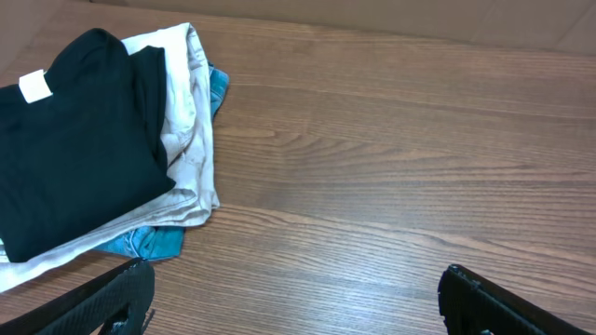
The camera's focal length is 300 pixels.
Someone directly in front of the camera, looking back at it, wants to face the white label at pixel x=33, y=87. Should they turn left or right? right
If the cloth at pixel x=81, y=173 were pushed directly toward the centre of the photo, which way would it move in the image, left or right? right
